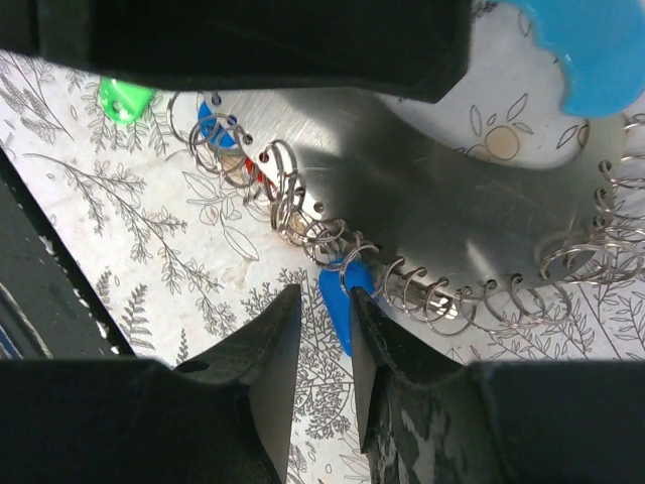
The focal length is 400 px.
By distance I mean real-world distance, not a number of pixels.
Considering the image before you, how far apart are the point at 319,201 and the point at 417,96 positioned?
0.07 meters

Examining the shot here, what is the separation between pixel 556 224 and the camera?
5.72 inches

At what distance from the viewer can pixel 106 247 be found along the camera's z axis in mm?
188

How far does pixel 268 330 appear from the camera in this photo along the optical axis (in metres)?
0.10

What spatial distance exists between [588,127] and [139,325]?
210 millimetres

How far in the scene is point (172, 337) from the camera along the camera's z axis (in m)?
0.19

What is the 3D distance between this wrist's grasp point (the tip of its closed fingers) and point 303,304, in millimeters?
27

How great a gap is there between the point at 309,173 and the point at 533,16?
0.309 feet

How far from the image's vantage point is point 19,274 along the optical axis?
0.664ft

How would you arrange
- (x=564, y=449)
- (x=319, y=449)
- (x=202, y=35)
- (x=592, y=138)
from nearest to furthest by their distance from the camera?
1. (x=564, y=449)
2. (x=202, y=35)
3. (x=592, y=138)
4. (x=319, y=449)

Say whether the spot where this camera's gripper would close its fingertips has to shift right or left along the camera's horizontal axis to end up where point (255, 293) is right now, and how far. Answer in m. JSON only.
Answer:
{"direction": "left", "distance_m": 0.031}

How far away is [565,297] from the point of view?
151 millimetres

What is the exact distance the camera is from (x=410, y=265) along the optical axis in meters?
0.16

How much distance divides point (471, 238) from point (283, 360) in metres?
0.10

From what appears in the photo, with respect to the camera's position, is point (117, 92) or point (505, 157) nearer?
point (505, 157)

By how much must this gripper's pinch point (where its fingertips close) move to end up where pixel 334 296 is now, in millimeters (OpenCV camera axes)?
(4, 3, 18)

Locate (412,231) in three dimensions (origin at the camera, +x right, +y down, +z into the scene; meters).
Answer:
(0.034, -0.006, 0.157)

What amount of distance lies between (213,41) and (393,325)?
0.08 m

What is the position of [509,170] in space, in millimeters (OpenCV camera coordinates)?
(67, -28, 144)

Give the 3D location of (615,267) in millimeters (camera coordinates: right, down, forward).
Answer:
(108, 8, 145)

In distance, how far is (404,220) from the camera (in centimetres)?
15.6

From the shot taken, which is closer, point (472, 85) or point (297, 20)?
point (297, 20)

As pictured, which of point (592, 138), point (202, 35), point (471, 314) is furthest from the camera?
point (471, 314)

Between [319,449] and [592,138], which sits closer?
[592,138]

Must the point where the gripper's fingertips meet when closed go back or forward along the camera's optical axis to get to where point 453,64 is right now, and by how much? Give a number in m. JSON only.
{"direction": "back", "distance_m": 0.065}

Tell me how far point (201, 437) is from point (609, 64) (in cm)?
15.8

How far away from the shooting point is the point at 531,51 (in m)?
0.13
